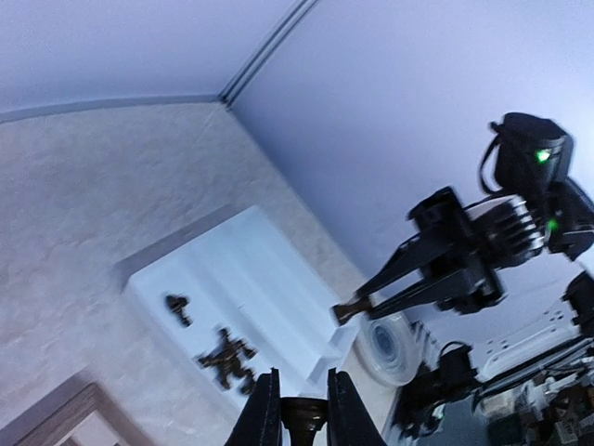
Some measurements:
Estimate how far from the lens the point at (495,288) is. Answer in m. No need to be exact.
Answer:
about 0.21 m
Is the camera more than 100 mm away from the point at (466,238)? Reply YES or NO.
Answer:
YES
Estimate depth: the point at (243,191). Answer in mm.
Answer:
about 583 mm
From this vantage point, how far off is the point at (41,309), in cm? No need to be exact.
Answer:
about 25 cm
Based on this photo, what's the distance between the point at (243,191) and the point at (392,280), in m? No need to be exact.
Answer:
about 0.41 m
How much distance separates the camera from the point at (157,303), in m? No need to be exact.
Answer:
about 0.35 m
